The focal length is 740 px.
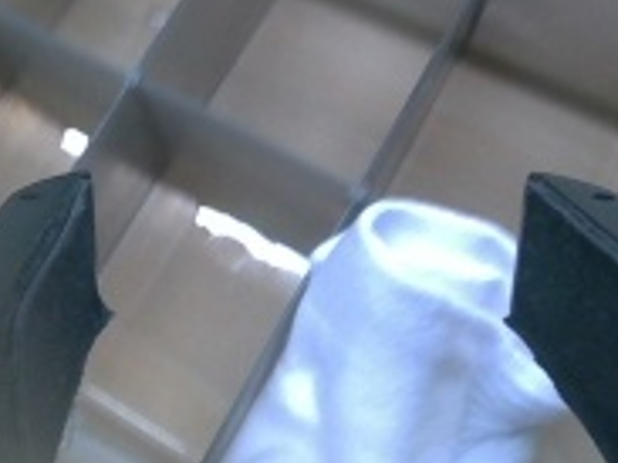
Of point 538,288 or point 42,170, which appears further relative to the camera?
point 42,170

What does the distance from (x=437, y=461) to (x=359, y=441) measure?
0.016m

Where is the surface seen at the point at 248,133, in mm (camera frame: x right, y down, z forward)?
(-13, -21, 158)

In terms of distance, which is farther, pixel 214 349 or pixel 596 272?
pixel 214 349

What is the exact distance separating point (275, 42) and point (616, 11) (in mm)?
93

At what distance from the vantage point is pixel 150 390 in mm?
196

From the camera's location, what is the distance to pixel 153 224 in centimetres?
20.6

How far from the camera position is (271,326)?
0.200 metres

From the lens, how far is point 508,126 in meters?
0.212

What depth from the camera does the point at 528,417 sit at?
0.462 ft

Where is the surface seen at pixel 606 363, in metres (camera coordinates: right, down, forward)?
(0.031, 0.014, 0.082)

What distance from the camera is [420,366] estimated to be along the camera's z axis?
138 mm

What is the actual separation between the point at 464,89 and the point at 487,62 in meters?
0.011

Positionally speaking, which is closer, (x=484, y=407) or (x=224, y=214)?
(x=484, y=407)

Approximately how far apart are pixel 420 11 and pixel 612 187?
7.2cm

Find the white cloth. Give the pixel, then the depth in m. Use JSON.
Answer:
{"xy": [390, 417], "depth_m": 0.138}

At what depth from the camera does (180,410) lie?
195 mm

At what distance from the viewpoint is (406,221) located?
0.453ft
